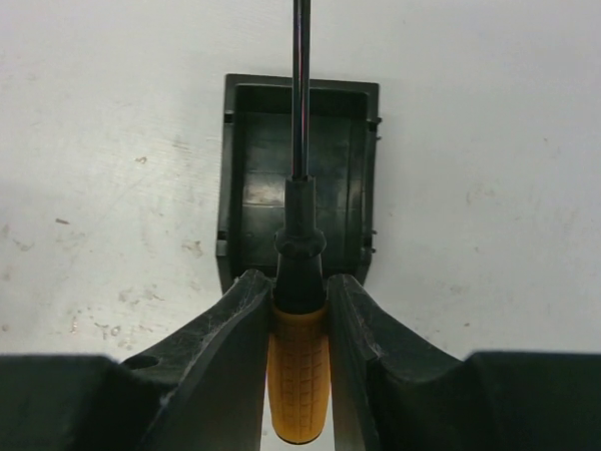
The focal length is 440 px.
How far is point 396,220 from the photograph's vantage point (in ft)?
1.368

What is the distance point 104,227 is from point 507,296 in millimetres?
392

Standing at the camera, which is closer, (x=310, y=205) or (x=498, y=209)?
(x=310, y=205)

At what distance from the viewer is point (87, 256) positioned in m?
0.404

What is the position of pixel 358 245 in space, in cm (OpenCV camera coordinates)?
(4.7, 1.6, 35.1)

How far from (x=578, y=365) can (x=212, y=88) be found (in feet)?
1.346

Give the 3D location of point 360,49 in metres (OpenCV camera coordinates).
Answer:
(0.057, -0.167, 0.410)

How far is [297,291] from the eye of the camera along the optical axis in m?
0.129

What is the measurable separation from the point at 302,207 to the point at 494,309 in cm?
36.2

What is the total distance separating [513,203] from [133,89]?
14.89 inches

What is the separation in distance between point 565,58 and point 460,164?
0.150 m

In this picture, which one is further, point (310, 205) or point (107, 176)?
point (107, 176)

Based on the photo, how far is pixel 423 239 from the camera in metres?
0.419

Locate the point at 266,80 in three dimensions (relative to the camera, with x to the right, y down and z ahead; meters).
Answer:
(-0.026, -0.111, 0.333)

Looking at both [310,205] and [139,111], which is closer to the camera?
[310,205]

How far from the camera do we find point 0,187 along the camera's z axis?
399 mm

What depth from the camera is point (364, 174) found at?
0.340 m

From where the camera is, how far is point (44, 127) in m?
0.399

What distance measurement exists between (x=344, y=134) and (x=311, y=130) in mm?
31

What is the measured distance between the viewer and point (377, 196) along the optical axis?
1.361 feet

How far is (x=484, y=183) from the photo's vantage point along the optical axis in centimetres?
42.0
